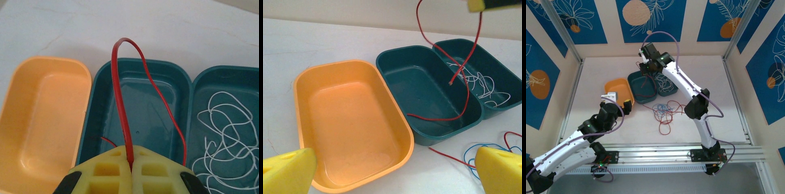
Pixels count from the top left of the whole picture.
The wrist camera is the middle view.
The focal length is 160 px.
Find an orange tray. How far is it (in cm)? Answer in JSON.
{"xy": [344, 64], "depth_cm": 34.2}
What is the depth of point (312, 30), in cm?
50.7
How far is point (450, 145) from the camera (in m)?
0.325
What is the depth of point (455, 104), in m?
0.375
